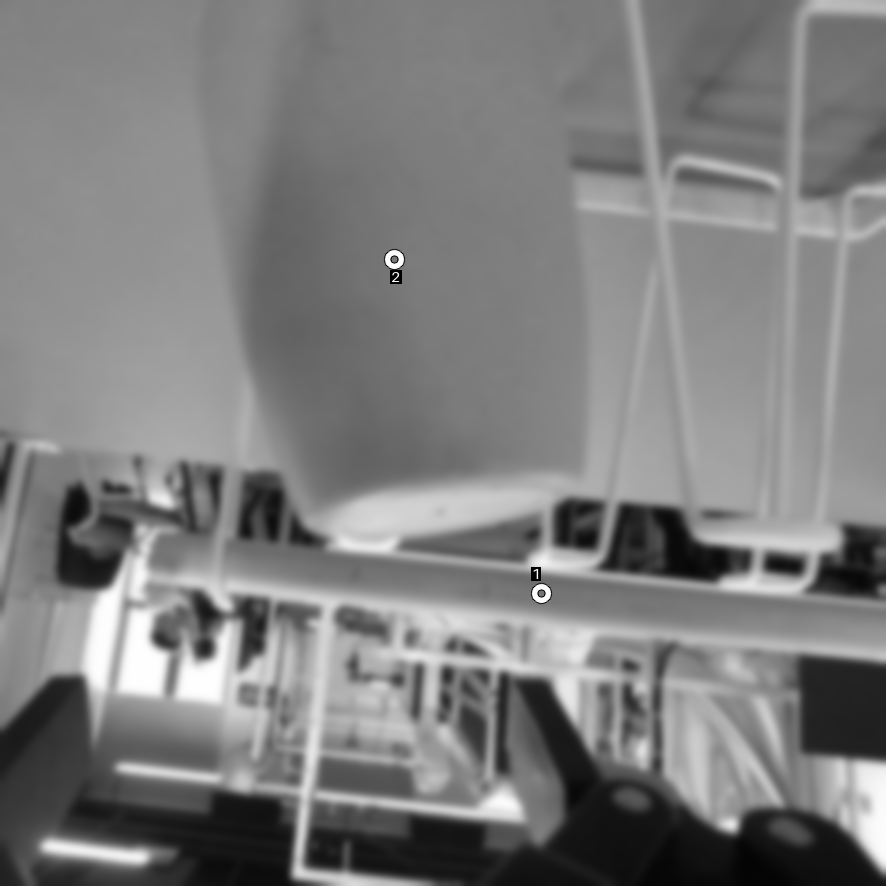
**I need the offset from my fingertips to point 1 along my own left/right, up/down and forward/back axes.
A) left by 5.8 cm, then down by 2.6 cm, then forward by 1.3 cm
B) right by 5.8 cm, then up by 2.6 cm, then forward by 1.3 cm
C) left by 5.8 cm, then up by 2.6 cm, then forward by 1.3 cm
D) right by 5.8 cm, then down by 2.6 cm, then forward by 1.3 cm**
B) right by 5.8 cm, then up by 2.6 cm, then forward by 1.3 cm

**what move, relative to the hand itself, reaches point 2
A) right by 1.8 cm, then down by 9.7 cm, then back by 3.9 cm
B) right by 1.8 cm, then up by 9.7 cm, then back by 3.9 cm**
B) right by 1.8 cm, then up by 9.7 cm, then back by 3.9 cm

